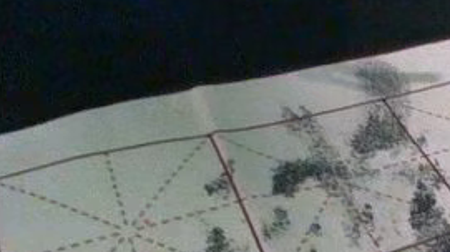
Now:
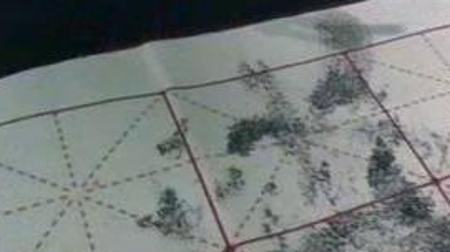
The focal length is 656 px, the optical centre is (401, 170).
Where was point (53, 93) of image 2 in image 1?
[105, 134]
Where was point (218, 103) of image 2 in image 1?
[263, 146]
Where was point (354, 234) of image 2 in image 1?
out of view
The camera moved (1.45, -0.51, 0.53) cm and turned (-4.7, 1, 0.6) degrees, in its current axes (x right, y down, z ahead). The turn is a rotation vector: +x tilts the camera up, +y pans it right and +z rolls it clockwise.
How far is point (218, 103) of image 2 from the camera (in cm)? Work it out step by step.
Same point in image 1: (263, 146)
Lens distortion: small
Without the rotation = (263, 146) rotated by (4.7, -1, -0.6) degrees = (250, 93)
Shift in x = 250 - 218 = 32 px
Pixels from centre = 250 - 401 = -151 px
Depth = (focal length * move right - pixels from centre * move ahead) / shift = (656 * 1.45 - (-151) * 0.53) / 32 = (951.2 - (-80.03)) / 32 = 1031.23 / 32 = 32.2 cm
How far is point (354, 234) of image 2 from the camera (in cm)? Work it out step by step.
Same point in image 1: out of view, so can't triangulate
Depth: about 27.9 cm
